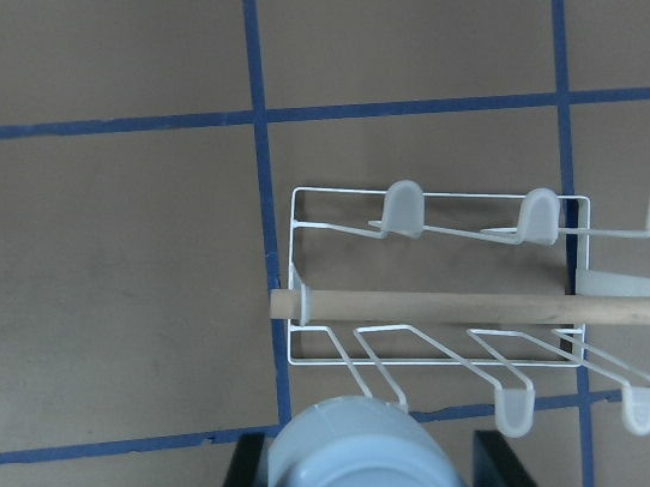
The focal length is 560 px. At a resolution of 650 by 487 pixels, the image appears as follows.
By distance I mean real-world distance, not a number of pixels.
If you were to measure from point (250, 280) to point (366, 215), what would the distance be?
0.331 feet

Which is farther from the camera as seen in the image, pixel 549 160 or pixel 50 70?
pixel 549 160

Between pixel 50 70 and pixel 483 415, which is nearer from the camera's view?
pixel 50 70

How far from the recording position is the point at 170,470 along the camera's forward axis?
41.9 cm

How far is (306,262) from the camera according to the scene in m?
0.422

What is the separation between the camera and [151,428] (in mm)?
418

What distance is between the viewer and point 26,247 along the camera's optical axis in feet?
1.344

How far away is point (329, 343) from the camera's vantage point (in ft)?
1.395

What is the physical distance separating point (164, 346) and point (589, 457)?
34.7 cm

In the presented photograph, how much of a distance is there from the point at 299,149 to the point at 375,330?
0.150 meters

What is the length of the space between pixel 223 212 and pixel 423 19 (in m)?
0.211

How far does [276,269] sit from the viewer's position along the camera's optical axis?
422 mm

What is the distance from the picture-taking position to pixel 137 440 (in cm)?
41.7

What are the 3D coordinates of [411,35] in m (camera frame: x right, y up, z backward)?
(0.066, 0.158, -0.427)

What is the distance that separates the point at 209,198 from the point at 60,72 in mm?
140

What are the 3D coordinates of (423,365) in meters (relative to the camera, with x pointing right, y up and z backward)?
(0.077, -0.095, -0.431)

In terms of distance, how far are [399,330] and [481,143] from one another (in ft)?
0.516

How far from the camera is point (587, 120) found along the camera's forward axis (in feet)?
1.435

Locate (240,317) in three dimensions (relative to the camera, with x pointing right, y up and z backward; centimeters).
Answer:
(-6.4, -5.6, -42.1)

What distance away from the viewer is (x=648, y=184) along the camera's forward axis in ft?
1.450
